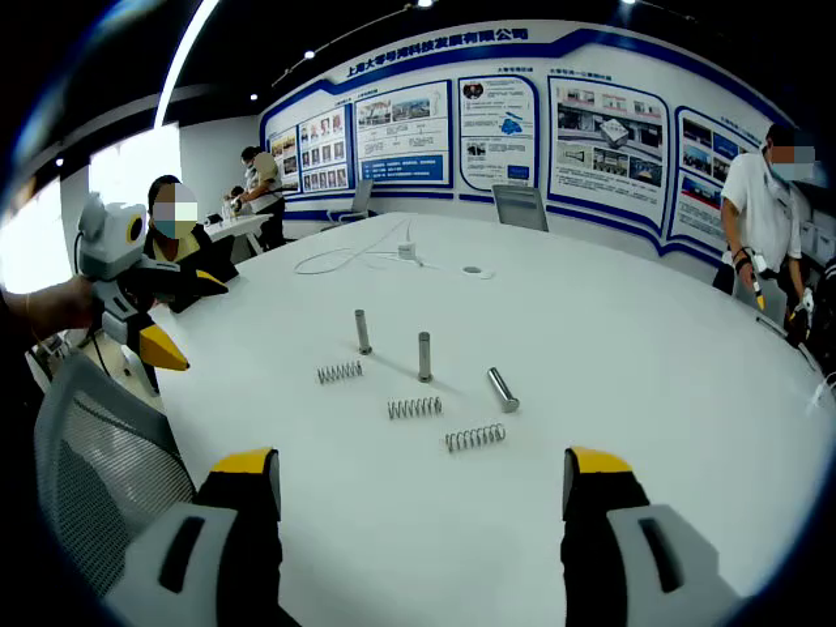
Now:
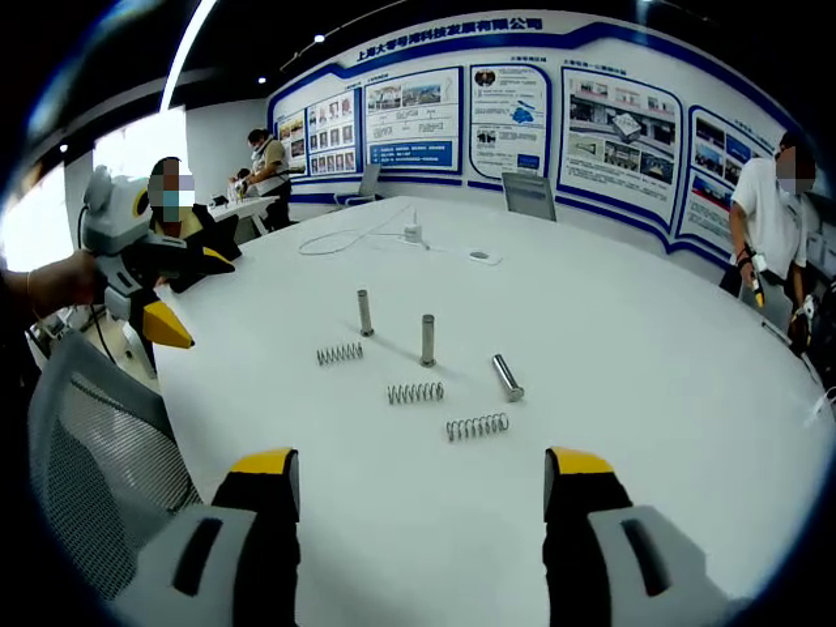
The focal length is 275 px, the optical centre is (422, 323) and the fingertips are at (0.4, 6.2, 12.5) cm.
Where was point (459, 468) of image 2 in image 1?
[458, 479]
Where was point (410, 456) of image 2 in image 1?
[411, 468]
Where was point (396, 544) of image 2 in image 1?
[398, 551]
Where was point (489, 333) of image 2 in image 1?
[484, 347]
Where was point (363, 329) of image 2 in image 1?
[361, 348]
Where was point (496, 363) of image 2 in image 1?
[492, 375]
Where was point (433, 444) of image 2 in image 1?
[432, 456]
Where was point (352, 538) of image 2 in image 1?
[353, 548]
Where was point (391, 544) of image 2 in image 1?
[393, 552]
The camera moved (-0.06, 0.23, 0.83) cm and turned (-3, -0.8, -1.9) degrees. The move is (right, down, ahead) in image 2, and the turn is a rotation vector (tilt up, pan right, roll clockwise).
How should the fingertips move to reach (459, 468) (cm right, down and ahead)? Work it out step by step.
Match in image 1: (458, 479)
Lens distortion: too large to triangulate
Estimated depth ≈ 19.1 cm
Right of the camera ≈ 2.8 cm
Down from the camera ≈ 11.2 cm
From the fingertips = (right, down, depth) − fingertips = (2.8, 11.2, 19.1) − (0.4, 6.2, 12.5) = (2.4, 5.0, 6.6) cm
Between the fingers? no
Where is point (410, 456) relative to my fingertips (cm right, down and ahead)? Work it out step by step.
Match in image 1: (411, 468)
Lens distortion: small
Corrected for the turn = (411, 468) rotated by (3, 0.8, 1.9) degrees = (411, 450)
Disparity in y = 450 − 456 = -6 px, too small to triangulate
Estimated depth ≈ 20.1 cm
Right of the camera ≈ -1.0 cm
Down from the camera ≈ 10.6 cm
From the fingertips = (right, down, depth) − fingertips = (-1.0, 10.6, 20.1) − (0.4, 6.2, 12.5) = (-1.4, 4.4, 7.6) cm
Between the fingers? no
